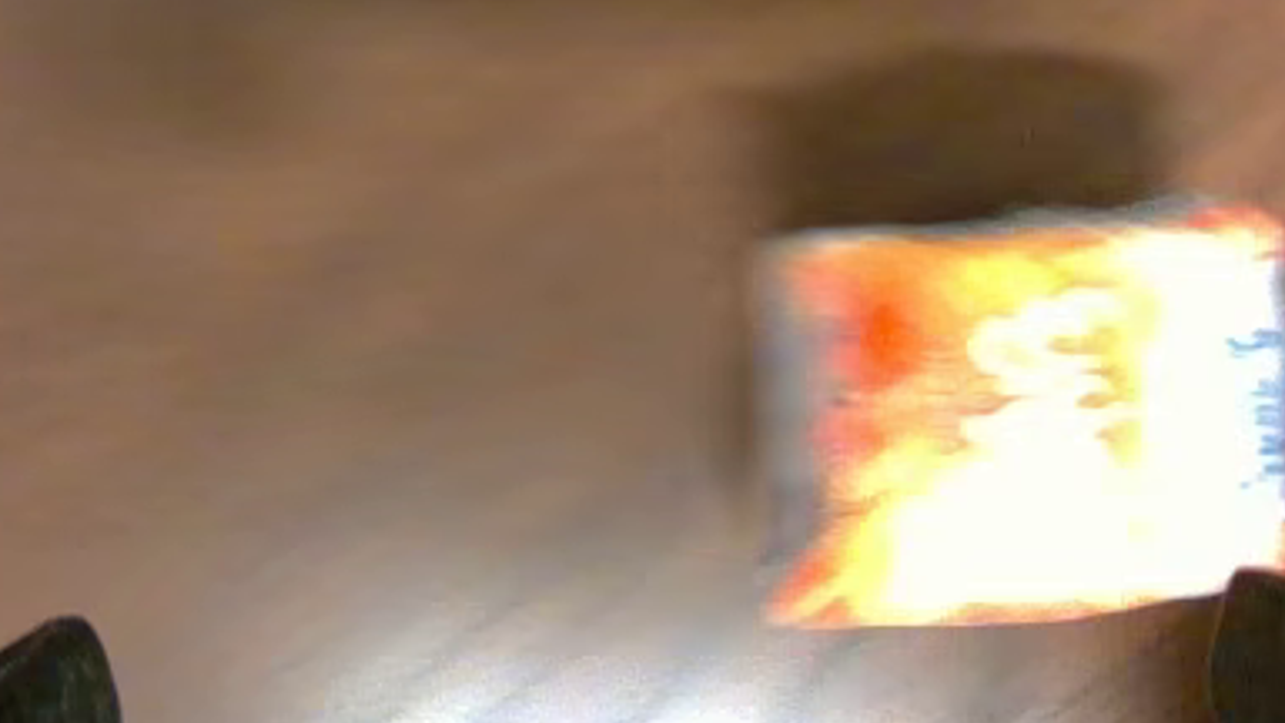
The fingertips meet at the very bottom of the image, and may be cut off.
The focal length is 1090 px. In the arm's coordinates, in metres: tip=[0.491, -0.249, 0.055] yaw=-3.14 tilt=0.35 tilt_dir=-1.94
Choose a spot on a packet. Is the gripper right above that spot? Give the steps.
Packet: pixel (1029, 363)
Going straight down, the gripper lands at: (577, 480)
Offset right in the picture ~ 0.055 m
Offset up in the picture ~ 0.022 m
Picture right, in the arm's axes = (cos(yaw), sin(yaw)) = (cos(-3.14), sin(-3.14)) = (-1.000, -0.002)
Picture up, in the arm's axes = (-sin(yaw), cos(yaw)) = (0.002, -1.000)
Move = offset right * picture right + offset up * picture up = 0.055 * (-1.000, -0.002) + 0.022 * (0.002, -1.000) = (-0.055, -0.022) m
Goal = tip + move = (0.491, -0.249) + (-0.055, -0.022) = (0.436, -0.271) m
Distance to move = sqrt((-0.055)**2 + (-0.022)**2) = 0.059 m
Lined up (within 0.02 m)? 0.059 >= 0.02, so no
